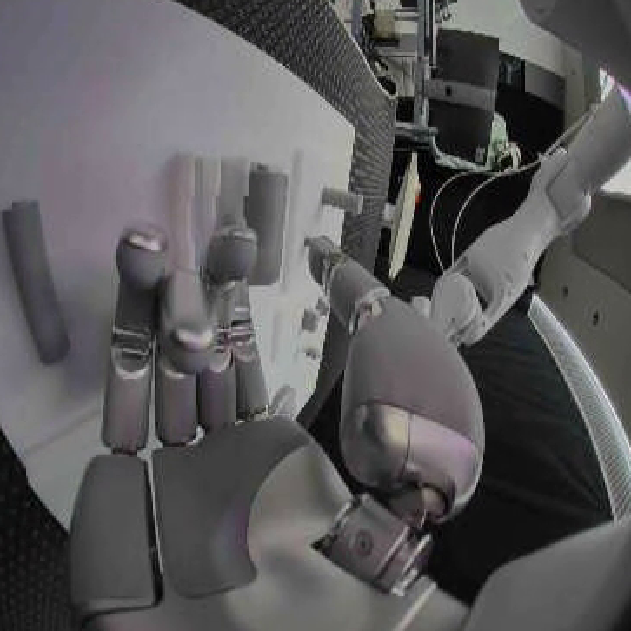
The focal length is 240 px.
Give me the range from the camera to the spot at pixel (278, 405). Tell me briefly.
Maybe 0.278 m.
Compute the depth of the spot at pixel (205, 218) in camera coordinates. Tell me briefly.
Maybe 0.107 m.
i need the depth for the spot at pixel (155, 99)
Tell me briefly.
The spot at pixel (155, 99) sits about 0.069 m away.
